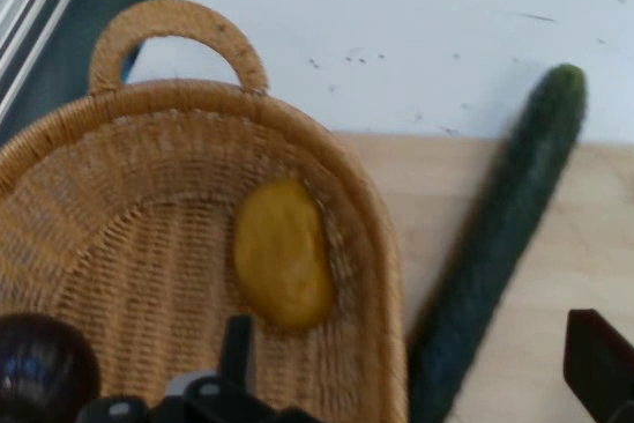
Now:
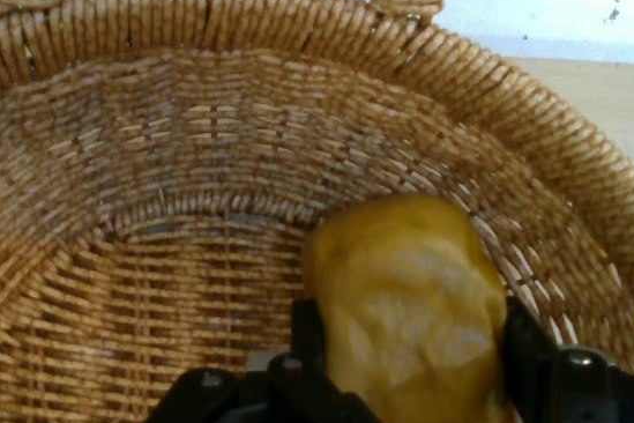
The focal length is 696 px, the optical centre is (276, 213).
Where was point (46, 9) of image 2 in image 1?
[114, 90]
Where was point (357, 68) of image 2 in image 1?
[242, 117]
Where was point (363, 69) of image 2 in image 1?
[244, 117]
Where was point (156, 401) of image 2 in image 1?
[154, 284]
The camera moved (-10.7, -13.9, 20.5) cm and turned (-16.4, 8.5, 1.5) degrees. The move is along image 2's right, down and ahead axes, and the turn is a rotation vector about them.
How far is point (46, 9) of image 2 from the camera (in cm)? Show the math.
Match in image 1: (114, 90)
Lens distortion: small
Corrected for the turn = (114, 90) rotated by (16.4, -8.5, -1.5) degrees = (-30, -139)
Disparity in y = -139 − 9 = -148 px
Pixels from centre = -139 − 213 = -352 px
Depth = (focal length × move down − pixels from centre × move ahead) / disparity = (696 × (-13.9) − (-352) × 20.5) / (-148) = (-9674.4 − (-7216)) / (-148) = -2458.4 / (-148) = 16.6 cm
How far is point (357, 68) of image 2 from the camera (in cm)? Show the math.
Match in image 1: (242, 117)
Lens distortion: small
Corrected for the turn = (242, 117) rotated by (16.4, -8.5, -1.5) degrees = (123, -103)
Disparity in x = 123 − 357 = -234 px
Pixels from centre = 123 − 276 = -153 px
Depth = (focal length × move right − pixels from centre × move ahead) / disparity = (696 × (-10.7) − (-153) × 20.5) / (-234) = (-7447.2 − (-3136.5)) / (-234) = -4310.7 / (-234) = 18.4 cm
